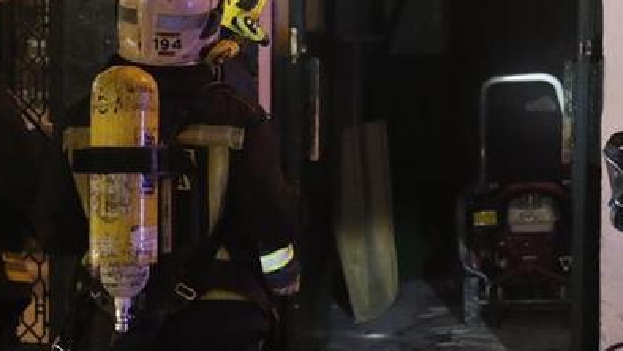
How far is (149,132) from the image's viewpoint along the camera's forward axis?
979 cm

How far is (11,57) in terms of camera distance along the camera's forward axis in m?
18.5

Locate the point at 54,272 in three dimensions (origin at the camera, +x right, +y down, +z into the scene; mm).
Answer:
(-1203, 455, 17679)

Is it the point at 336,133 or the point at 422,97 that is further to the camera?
the point at 422,97

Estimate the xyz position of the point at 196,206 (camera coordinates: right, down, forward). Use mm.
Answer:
(-310, 83, 10202)

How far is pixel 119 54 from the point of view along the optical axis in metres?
10.5

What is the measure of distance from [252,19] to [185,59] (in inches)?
114

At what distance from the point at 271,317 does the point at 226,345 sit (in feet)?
0.98

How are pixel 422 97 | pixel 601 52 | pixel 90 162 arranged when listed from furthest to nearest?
1. pixel 422 97
2. pixel 601 52
3. pixel 90 162

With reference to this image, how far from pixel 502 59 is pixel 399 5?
2.56 ft

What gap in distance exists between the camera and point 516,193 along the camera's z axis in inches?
812

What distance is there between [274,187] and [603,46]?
6.04 metres

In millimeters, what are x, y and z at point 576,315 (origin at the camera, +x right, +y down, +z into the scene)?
(1174, 620, 16746)

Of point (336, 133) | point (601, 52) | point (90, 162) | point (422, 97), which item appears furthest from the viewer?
point (422, 97)

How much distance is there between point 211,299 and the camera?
33.6ft

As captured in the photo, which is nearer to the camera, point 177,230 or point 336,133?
point 177,230

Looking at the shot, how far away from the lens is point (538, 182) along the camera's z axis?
20834 millimetres

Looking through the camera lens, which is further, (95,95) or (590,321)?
(590,321)

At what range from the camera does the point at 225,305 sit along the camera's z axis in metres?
10.3

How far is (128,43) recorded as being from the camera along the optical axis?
1033 centimetres

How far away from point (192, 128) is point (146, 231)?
479mm

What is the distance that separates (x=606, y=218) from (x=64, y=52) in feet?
9.05

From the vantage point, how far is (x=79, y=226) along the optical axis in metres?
10.4
